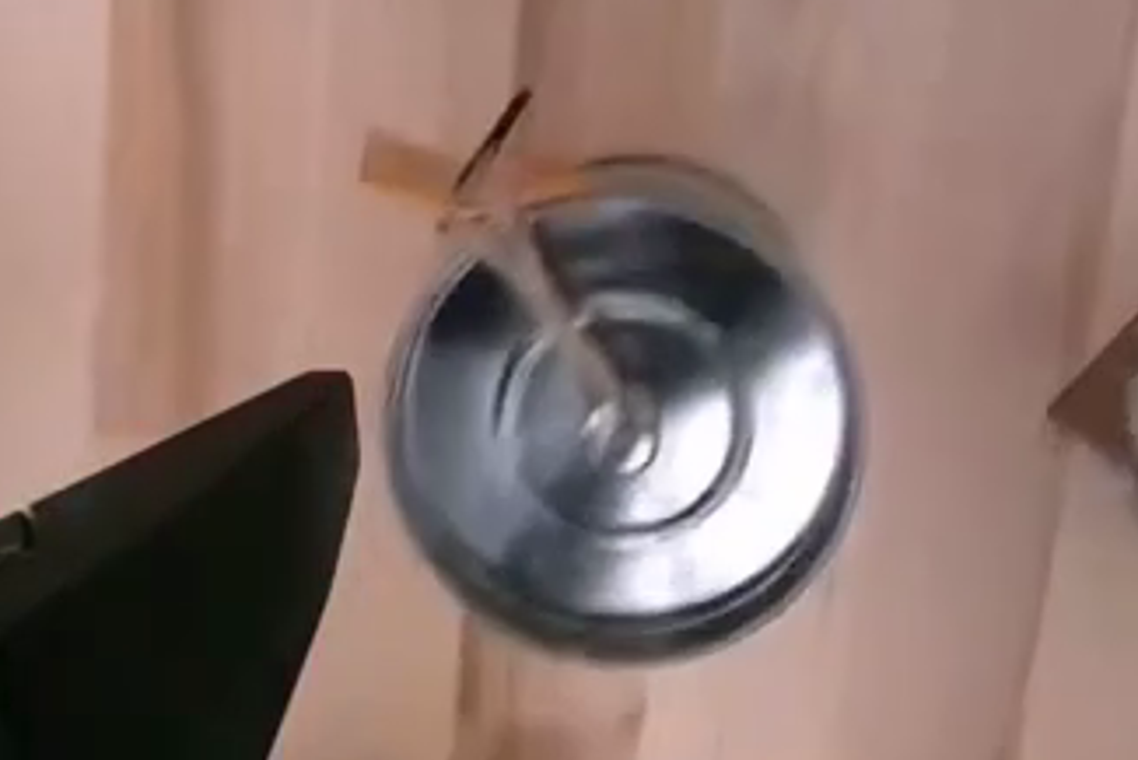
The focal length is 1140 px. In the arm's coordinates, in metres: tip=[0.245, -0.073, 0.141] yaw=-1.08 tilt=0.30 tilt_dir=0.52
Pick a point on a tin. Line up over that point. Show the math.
Tin: at (625, 411)
Spot straight below the gripper: (734, 333)
Gap right in the picture ≈ -0.017 m
Gap up in the picture ≈ -0.013 m
Picture right, in the arm's axes = (cos(yaw), sin(yaw)) = (cos(-1.08), sin(-1.08)) = (0.471, -0.882)
Picture up, in the arm's axes = (-sin(yaw), cos(yaw)) = (0.882, 0.471)
Move = gap right · picture right + gap up · picture up = -0.017 · (0.471, -0.882) + (-0.013) · (0.882, 0.471) = (-0.019, 0.009) m
Goal = tip + move = (0.245, -0.073) + (-0.019, 0.009) = (0.226, -0.064) m
Distance to move = √((-0.019)² + 0.009²) = 0.021 m
Lined up before moving (within 0.02 m)? 0.021 ≥ 0.02, so no
